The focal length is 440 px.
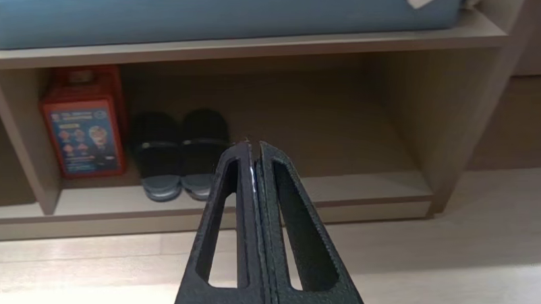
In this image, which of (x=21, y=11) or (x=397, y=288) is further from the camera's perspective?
(x=397, y=288)

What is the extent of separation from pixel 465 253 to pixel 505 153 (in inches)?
14.35

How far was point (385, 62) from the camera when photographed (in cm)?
115.8

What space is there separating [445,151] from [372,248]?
0.24 metres

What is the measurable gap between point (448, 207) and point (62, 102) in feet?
2.79

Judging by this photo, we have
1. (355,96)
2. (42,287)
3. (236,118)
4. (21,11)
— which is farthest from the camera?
(355,96)

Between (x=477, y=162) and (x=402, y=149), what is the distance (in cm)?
22.7

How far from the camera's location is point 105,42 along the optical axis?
638 millimetres

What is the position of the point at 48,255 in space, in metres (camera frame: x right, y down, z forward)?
(-0.457, 0.211, 0.842)

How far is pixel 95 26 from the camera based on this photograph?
62.1 centimetres

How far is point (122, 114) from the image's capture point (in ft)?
3.08

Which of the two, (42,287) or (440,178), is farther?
(440,178)

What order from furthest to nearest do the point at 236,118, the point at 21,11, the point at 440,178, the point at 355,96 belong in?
1. the point at 355,96
2. the point at 236,118
3. the point at 440,178
4. the point at 21,11

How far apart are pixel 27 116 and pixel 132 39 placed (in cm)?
25.8

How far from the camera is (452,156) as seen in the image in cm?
88.2

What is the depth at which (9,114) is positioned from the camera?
661 millimetres

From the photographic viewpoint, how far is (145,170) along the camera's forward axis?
0.90 metres

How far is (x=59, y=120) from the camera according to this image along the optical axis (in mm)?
810

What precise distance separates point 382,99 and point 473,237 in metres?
0.41

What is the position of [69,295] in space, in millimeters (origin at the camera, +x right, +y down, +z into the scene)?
(-382, 273, 782)

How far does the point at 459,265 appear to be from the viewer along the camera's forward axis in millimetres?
911

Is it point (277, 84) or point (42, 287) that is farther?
point (277, 84)

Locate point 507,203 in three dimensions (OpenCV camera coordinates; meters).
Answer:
(0.525, 0.117, 1.046)
